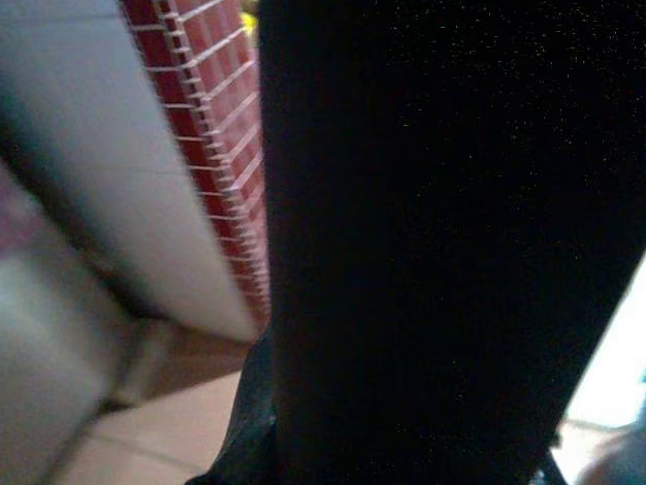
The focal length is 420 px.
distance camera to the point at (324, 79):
5 cm
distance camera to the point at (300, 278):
6 cm
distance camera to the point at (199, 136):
55 cm
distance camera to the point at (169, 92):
52 cm
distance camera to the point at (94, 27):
49 cm
